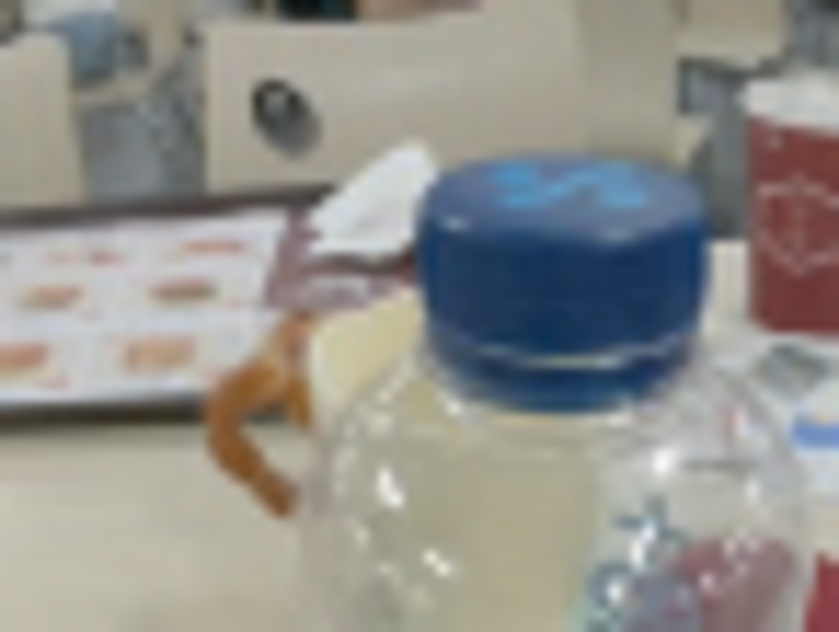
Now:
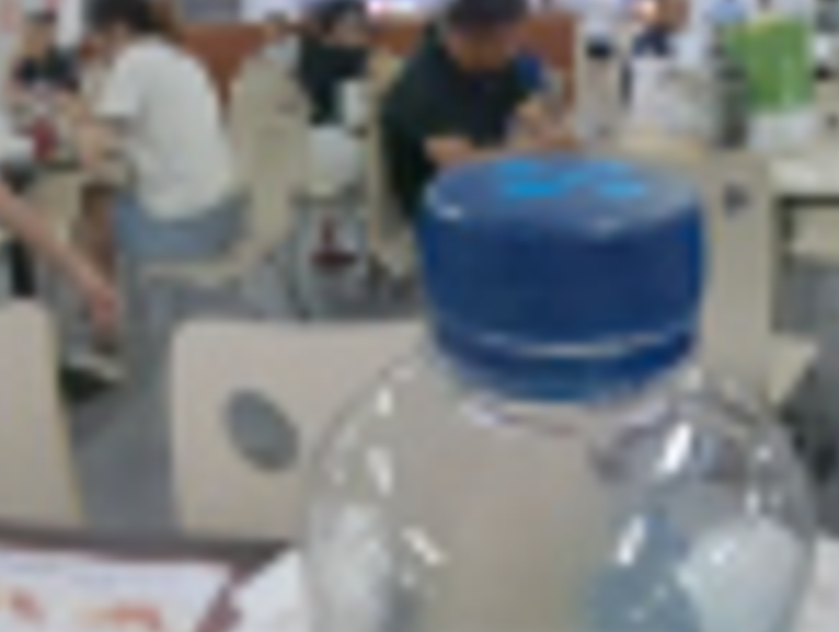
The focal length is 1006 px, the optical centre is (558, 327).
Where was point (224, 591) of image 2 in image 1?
[292, 224]
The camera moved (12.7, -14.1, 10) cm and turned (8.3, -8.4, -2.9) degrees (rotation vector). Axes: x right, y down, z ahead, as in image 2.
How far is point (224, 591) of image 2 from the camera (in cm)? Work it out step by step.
Match in image 1: (292, 224)
Lens distortion: too large to triangulate
Estimated depth ≈ 57.9 cm
